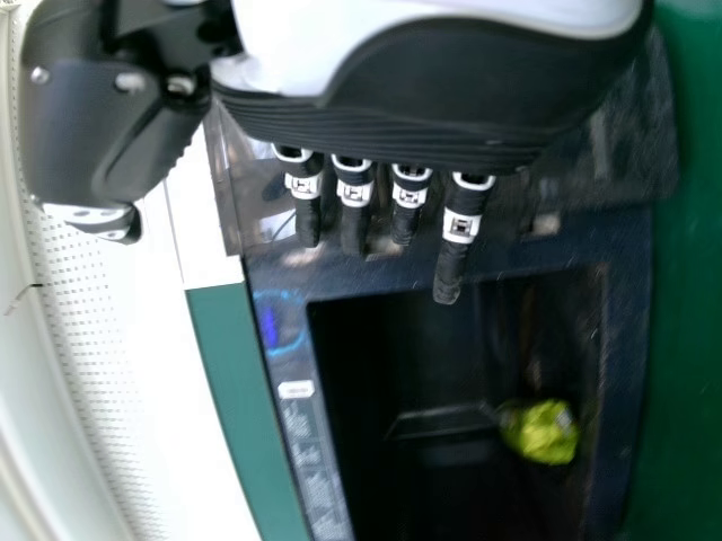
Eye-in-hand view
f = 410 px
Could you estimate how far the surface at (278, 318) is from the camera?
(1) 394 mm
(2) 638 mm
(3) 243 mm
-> (3)
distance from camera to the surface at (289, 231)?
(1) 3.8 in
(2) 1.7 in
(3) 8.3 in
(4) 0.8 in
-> (3)
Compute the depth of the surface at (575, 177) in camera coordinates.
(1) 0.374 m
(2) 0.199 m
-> (2)
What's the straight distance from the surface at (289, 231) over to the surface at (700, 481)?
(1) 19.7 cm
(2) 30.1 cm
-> (2)
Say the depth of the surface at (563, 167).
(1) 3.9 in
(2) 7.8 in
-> (2)
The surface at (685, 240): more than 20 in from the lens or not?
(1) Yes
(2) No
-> (2)
